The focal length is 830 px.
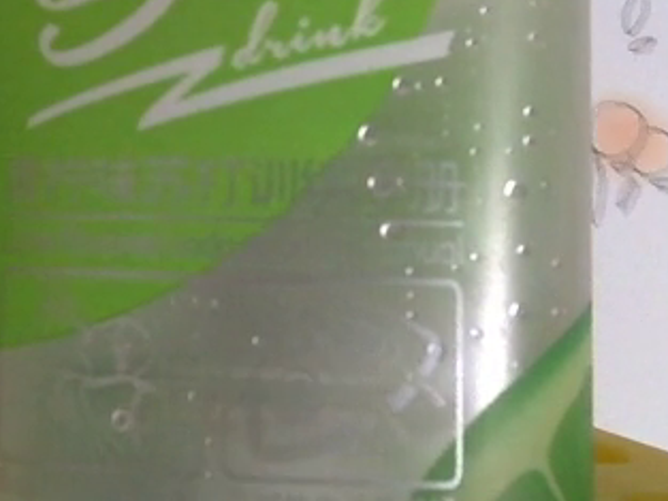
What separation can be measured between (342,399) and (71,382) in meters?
0.019

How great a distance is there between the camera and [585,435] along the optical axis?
2.63 inches

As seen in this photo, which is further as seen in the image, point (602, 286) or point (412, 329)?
point (602, 286)

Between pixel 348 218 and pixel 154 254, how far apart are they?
0.014 m

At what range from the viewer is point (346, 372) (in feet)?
0.191

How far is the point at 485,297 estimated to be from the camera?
2.38 inches

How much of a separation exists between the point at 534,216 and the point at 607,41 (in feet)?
0.328

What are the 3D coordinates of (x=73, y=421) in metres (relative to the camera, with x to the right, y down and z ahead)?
(-0.018, 0.012, 0.058)

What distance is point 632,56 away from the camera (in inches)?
5.90

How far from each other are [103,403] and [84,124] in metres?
0.020

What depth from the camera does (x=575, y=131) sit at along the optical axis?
6.5cm

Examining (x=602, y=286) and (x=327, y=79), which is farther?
(x=602, y=286)

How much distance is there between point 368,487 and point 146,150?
0.027m

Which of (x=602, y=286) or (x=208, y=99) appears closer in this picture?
(x=208, y=99)

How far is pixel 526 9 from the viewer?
61 millimetres

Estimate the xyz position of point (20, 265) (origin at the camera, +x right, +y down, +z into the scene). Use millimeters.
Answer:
(-22, 1, 58)

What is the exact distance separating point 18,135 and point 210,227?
16mm

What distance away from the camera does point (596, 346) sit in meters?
0.147

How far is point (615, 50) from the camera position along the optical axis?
150 millimetres

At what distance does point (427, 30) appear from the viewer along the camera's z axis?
0.058 m

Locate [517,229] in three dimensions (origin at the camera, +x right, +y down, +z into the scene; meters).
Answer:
(0.013, -0.002, 0.061)
